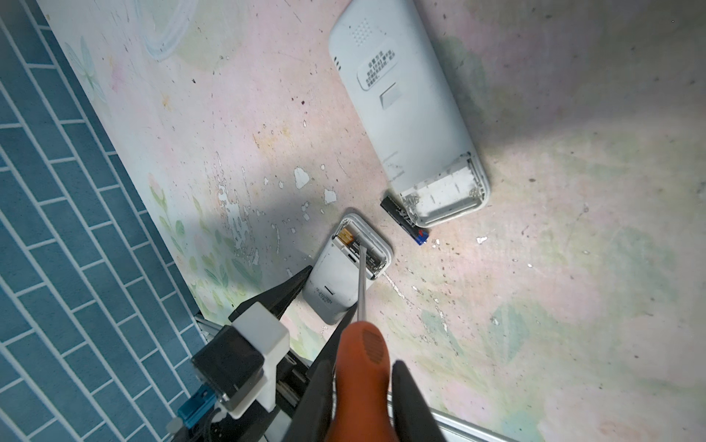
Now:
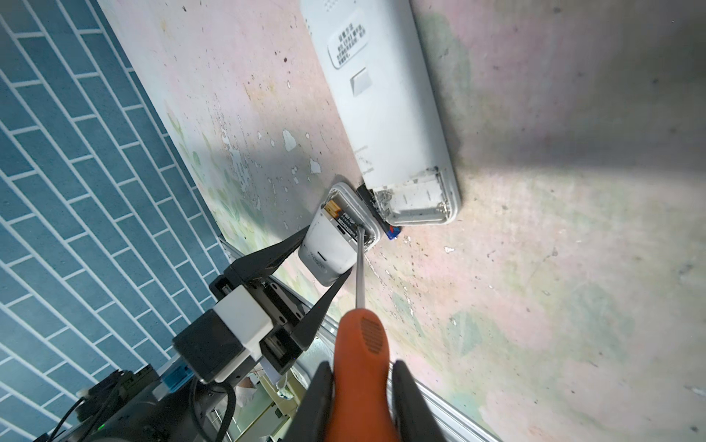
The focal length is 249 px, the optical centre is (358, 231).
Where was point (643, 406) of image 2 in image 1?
out of view
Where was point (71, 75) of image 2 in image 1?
[45, 161]
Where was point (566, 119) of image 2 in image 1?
[571, 91]
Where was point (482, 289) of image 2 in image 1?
[521, 271]
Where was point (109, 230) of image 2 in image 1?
[63, 323]
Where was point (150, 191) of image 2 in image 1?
[119, 273]
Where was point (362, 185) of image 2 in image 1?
[386, 197]
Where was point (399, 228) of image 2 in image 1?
[428, 230]
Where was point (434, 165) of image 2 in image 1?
[466, 150]
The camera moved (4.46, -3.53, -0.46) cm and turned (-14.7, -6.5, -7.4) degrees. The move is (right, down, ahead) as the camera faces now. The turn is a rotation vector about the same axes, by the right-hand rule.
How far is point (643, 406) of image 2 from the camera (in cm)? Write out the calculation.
Same point in image 1: out of view, so can't triangulate
Depth by eye ≈ 12.2 cm
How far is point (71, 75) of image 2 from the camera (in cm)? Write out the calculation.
Same point in image 1: (45, 161)
Lens distortion: small, but non-square pixels can throw off triangulation
Depth by eye ≈ 46.9 cm
